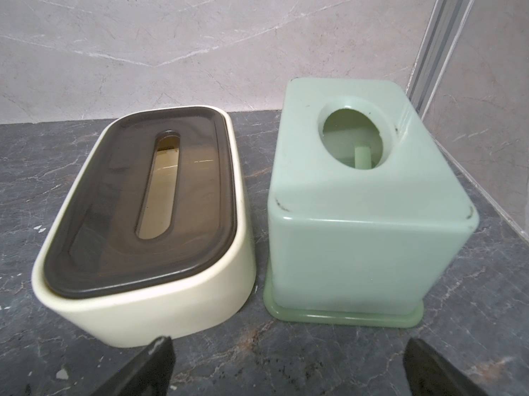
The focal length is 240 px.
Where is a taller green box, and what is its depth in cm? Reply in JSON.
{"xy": [362, 220], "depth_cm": 11.5}
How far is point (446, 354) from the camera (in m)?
0.168
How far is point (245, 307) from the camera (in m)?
0.187
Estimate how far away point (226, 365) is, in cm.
16.2
